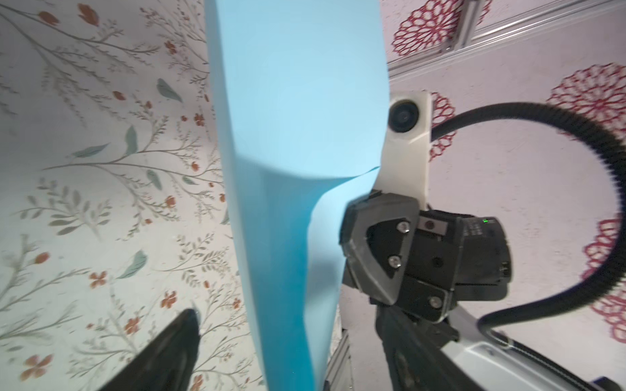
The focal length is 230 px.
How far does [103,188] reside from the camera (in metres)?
0.178

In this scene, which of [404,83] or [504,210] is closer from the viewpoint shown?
[504,210]

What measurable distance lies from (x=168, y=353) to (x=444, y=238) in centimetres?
16.8

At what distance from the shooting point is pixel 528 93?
0.610m

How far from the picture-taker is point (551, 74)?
0.595 m

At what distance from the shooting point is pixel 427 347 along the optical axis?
2.83 inches

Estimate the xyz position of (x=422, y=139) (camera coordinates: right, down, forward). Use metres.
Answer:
(0.078, -0.038, 0.171)

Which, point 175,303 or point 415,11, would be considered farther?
point 415,11

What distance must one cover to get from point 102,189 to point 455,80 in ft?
2.634

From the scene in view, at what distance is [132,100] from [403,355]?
0.282m

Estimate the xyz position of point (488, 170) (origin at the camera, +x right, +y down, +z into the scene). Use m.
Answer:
(0.456, -0.062, 0.637)

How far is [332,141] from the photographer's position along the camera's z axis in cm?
7.2

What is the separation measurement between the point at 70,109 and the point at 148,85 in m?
0.079

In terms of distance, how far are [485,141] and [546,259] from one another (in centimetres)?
29.9

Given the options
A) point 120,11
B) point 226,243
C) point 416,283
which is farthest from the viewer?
point 226,243

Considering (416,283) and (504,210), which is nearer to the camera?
(416,283)

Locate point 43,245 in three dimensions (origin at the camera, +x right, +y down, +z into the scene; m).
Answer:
(-0.188, 0.033, 0.142)

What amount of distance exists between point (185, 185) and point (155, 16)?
0.185 meters

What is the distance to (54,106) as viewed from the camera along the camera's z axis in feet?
0.504

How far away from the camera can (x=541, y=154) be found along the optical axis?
601 mm

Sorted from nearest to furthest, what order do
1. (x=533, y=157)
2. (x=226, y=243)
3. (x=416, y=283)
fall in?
(x=416, y=283) < (x=226, y=243) < (x=533, y=157)

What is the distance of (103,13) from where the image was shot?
0.191m

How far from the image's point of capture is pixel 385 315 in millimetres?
93
